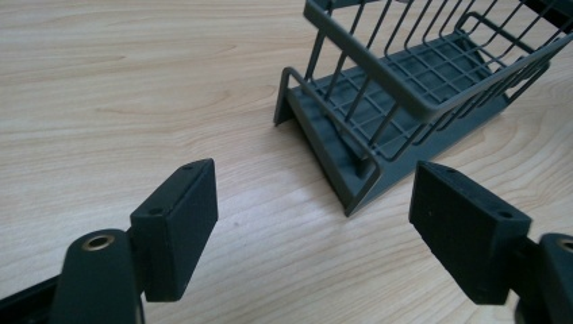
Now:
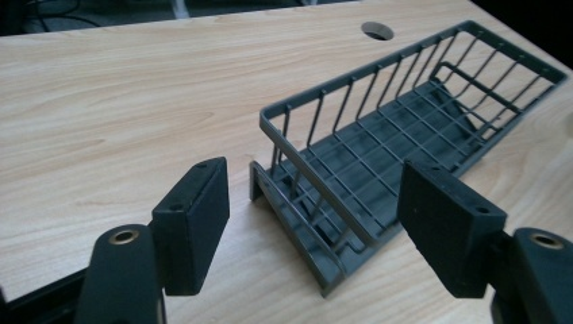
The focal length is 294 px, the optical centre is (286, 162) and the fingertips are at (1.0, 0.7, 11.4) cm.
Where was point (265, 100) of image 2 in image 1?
[288, 41]
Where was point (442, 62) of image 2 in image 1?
[469, 12]
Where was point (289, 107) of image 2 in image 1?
[333, 2]
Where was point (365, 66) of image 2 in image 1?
out of view
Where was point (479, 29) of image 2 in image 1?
out of view
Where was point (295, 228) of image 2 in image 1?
[325, 142]
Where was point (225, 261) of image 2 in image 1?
[246, 175]
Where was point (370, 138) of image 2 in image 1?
[400, 71]
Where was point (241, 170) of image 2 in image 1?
[264, 98]
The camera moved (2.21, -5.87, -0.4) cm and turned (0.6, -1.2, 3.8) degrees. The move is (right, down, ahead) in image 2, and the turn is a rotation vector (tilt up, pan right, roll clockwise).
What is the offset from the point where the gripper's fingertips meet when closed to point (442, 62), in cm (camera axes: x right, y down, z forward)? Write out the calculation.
Match in image 1: (469, 12)
Lens distortion: small
Corrected for the turn = (469, 12) rotated by (-0.6, 1.2, -3.8) degrees = (466, 2)
Shift in y = 2 - 62 = -60 px
Pixels from centre = 2 - 162 = -160 px
Depth = (focal length × move down - pixels from centre × move ahead) / shift = (294 × (-5.87) - (-160) × (-0.4)) / (-60) = (-1725.78 - 64) / (-60) = -1789.78 / (-60) = 29.8 cm
Right of the camera = (x - centre x) × depth / focal length = (442 - 286) × 29.8 / 294 = 15.8 cm
Down from the camera = (y - centre y) × depth / focal length = (62 - 162) × 29.8 / 294 = -10.1 cm
Offset = (right, down, depth) - fingertips = (15.8, -10.1, 29.8) - (1.0, 0.7, 11.4) = (14.8, -10.8, 18.4) cm
Would the fingertips close on that exact spot? no
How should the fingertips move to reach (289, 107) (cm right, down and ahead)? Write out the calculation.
Match in image 1: (333, 2)
Lens distortion: small
Corrected for the turn = (333, 2) rotated by (-0.6, 1.2, -3.8) degrees = (328, 3)
Shift in y = 3 - 107 = -104 px
Pixels from centre = 3 - 162 = -159 px
Depth = (focal length × move down - pixels from centre × move ahead) / shift = (294 × (-5.87) - (-159) × (-0.4)) / (-104) = (-1725.78 - 63.6) / (-104) = -1789.38 / (-104) = 17.2 cm
Right of the camera = (x - centre x) × depth / focal length = (289 - 286) × 17.2 / 294 = 0.2 cm
Down from the camera = (y - centre y) × depth / focal length = (107 - 162) × 17.2 / 294 = -3.2 cm
Offset = (right, down, depth) - fingertips = (0.2, -3.2, 17.2) - (1.0, 0.7, 11.4) = (-0.8, -3.9, 5.8) cm
Would the fingertips close on that exact spot? no
